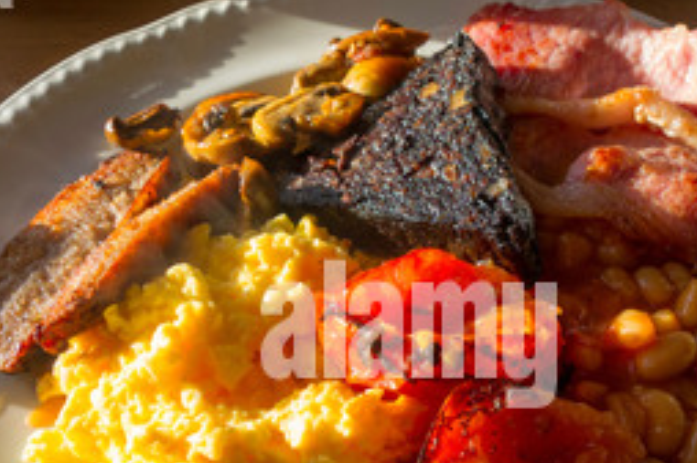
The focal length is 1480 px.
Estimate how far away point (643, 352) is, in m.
0.376
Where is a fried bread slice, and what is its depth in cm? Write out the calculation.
Location: (426, 171)
Edge pixels: (281, 184), (509, 163)
Span in pixels = sqrt((509 - 281)^2 + (184 - 163)^2) = 229 px
Physical span: about 6.4 cm
Depth = focal length * physical span / span in pixels = 1480 * 6.4 / 229 = 41.4 cm
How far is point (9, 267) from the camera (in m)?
0.416
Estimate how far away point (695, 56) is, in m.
0.447
